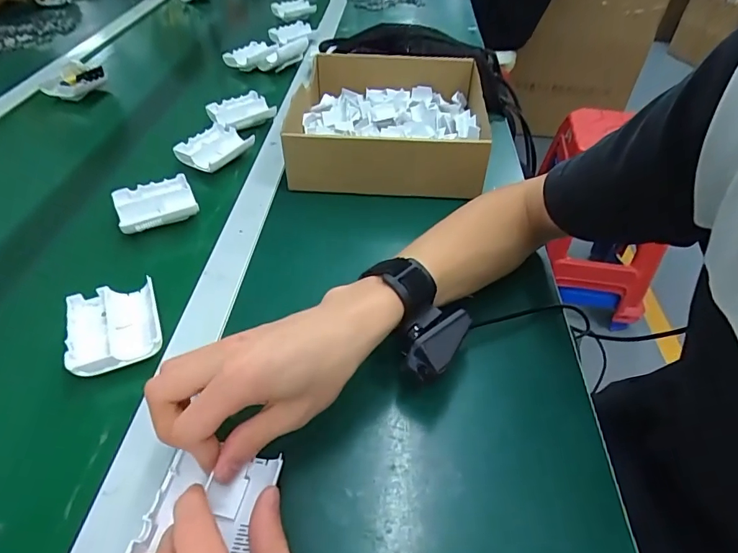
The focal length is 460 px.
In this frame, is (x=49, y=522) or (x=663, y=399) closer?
(x=49, y=522)

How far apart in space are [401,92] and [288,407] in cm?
49.4

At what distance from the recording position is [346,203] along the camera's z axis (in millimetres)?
535

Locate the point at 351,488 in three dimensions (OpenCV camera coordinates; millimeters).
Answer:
(-11, 140, 303)

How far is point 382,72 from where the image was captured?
25.53 inches

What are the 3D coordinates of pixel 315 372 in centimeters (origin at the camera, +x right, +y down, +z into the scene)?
(-3.3, 5.9, 28.3)

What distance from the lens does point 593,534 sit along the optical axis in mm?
290

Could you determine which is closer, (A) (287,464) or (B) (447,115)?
(A) (287,464)

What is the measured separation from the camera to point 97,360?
0.349 metres

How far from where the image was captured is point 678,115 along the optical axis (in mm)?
263

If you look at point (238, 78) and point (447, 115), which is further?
point (238, 78)

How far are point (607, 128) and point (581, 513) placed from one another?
103.3cm

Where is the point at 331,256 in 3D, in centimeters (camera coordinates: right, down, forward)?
(-4.3, -2.3, 52.7)

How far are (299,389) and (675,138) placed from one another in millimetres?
271

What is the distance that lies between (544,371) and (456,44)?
47.1 cm

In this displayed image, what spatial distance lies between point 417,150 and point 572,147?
30.67 inches

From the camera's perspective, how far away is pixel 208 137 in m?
0.588

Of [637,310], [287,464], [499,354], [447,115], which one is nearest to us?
[287,464]

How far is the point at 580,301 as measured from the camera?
1232 millimetres

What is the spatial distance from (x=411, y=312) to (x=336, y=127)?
314 millimetres

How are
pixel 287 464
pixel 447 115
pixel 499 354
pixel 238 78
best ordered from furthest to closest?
pixel 238 78
pixel 447 115
pixel 499 354
pixel 287 464

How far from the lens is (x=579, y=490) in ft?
0.997

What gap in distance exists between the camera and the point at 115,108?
2.602 ft
